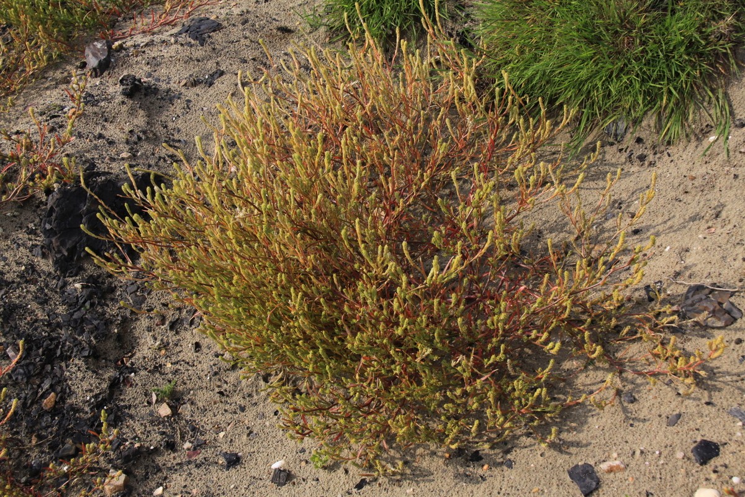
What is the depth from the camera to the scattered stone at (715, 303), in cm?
264.3
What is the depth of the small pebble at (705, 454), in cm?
232.4
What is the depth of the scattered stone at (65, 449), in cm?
298.8
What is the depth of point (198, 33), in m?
4.934
